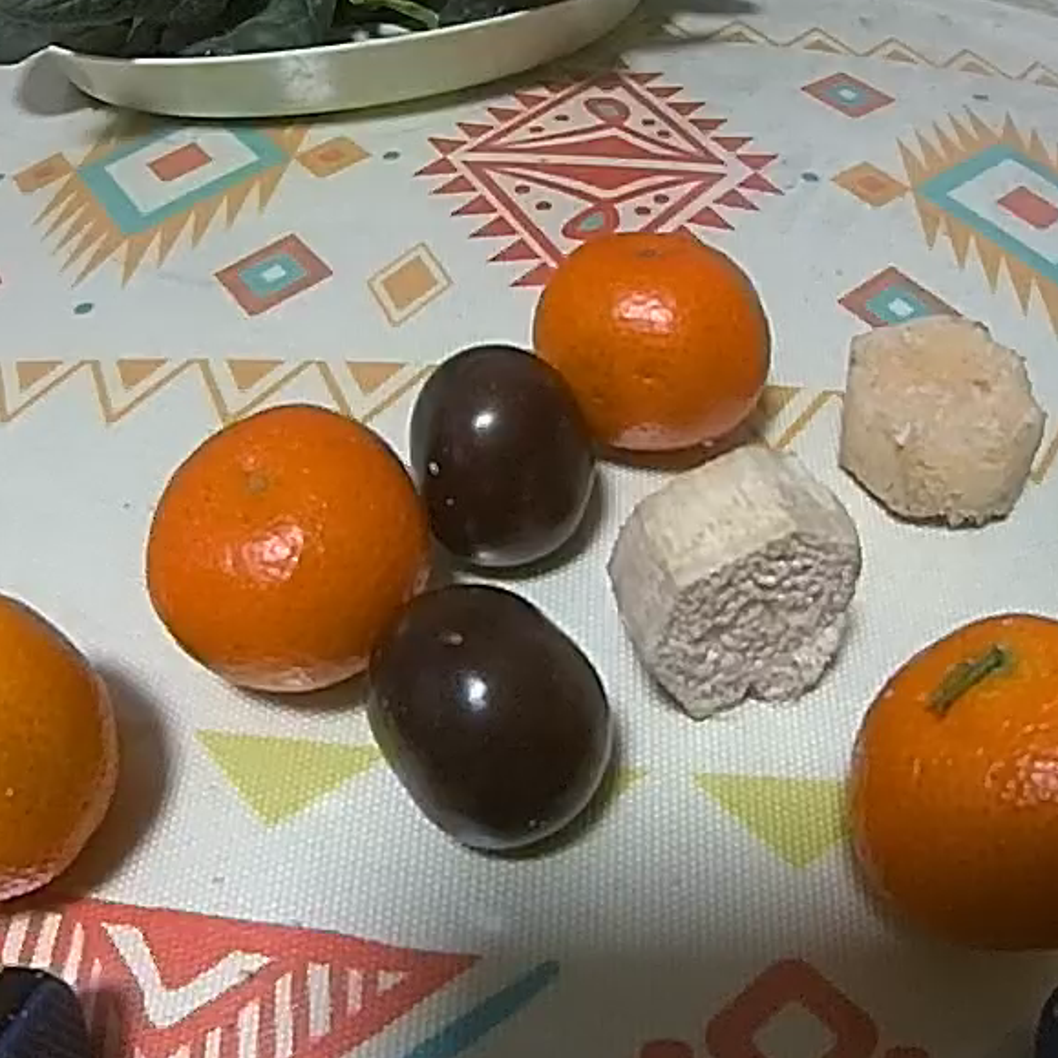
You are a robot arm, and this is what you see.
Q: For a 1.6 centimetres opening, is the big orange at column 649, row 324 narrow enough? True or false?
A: false
